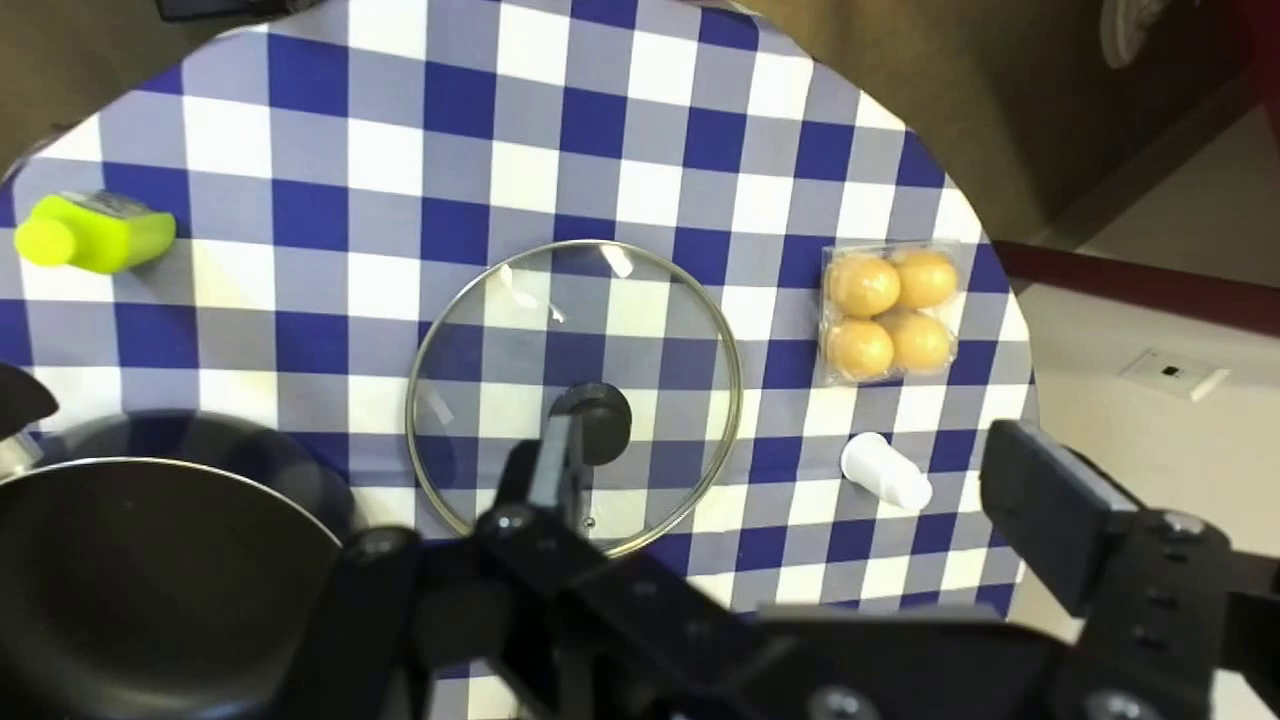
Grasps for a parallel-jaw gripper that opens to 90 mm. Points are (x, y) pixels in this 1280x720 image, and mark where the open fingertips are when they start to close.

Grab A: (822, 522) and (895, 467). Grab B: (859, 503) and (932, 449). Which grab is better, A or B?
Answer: B

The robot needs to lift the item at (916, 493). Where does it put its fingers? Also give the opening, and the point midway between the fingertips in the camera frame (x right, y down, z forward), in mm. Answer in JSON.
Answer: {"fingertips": [[880, 517], [916, 446]], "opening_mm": 64, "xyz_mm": [203, 96, 580]}

